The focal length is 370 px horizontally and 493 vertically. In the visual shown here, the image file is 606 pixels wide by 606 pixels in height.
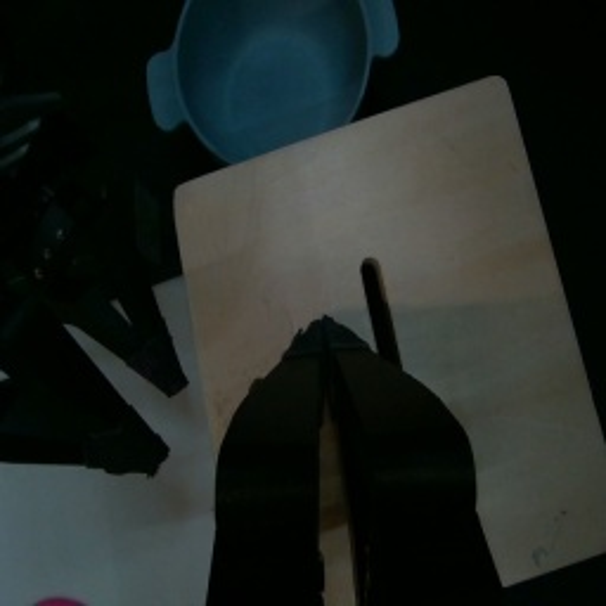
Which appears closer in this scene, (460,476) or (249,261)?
(460,476)

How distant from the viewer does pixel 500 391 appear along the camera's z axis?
0.138 m

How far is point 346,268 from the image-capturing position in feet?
0.471

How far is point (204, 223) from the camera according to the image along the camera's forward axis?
14.6 cm

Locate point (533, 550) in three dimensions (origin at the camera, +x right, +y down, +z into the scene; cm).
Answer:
(8.3, 6.7, 13.3)

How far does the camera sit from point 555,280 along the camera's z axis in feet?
0.465

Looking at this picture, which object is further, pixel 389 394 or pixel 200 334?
pixel 200 334

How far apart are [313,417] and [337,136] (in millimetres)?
96

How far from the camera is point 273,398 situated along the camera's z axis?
0.090 m

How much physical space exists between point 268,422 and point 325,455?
58 millimetres

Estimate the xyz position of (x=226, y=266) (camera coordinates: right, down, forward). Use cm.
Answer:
(-3.0, -1.1, 14.4)

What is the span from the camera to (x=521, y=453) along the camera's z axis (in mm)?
136

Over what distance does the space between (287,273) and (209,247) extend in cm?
3.2

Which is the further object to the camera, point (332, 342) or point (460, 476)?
point (332, 342)

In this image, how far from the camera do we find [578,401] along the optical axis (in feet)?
0.450

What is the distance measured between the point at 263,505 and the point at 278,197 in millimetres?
97

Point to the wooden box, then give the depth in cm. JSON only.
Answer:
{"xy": [358, 214], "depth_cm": 14.6}

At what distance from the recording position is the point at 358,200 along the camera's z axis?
14.6 cm
